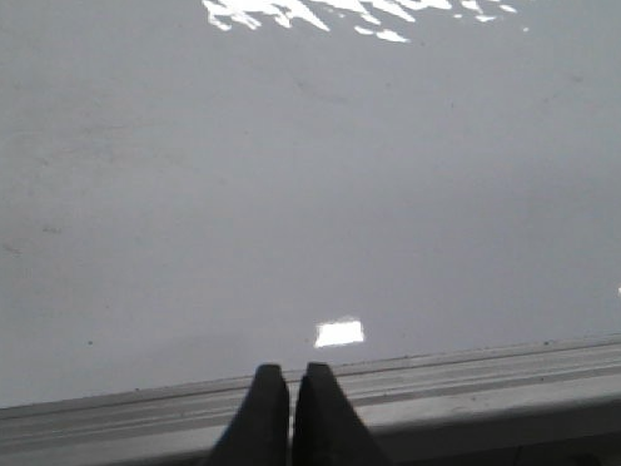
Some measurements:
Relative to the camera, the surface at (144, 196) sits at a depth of 0.182 metres.
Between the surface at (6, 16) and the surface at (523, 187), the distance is 0.167 metres.
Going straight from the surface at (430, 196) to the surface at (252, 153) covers 0.058 metres.
